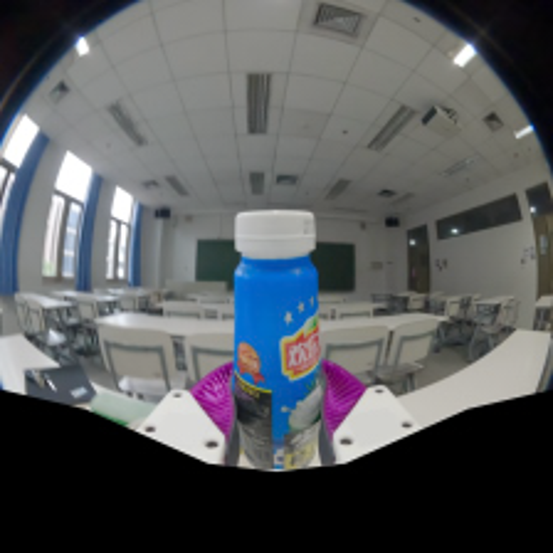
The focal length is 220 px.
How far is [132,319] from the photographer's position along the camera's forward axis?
127.4 cm

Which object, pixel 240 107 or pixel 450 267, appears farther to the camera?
pixel 450 267

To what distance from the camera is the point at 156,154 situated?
8.959 ft

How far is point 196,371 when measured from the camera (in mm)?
966

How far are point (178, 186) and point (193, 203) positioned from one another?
1.24 metres

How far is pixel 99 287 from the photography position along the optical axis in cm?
345.1

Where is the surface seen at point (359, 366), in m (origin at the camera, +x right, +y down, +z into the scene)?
(0.472, 0.521, 1.098)

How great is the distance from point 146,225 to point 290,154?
14.978ft

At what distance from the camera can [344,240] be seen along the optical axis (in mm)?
6433

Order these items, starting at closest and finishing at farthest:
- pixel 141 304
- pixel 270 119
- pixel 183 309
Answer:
pixel 183 309 < pixel 270 119 < pixel 141 304

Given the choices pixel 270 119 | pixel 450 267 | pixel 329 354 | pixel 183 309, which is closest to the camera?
pixel 329 354

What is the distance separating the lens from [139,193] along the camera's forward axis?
4.18 meters

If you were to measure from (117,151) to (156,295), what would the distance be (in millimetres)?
2625

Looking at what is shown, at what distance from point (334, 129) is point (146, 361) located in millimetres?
3275

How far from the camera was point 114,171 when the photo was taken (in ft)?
9.35

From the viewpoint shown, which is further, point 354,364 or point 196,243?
point 196,243

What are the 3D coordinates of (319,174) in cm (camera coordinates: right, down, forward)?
(85.2, -202.1, 391.3)

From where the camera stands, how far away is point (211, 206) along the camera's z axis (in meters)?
5.71

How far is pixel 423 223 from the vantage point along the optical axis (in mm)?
5119

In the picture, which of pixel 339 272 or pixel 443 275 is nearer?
pixel 443 275

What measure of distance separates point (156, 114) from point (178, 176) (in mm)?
1999

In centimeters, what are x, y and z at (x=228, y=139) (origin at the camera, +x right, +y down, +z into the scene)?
(-72.2, -202.8, 269.7)

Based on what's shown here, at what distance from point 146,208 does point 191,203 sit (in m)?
1.52
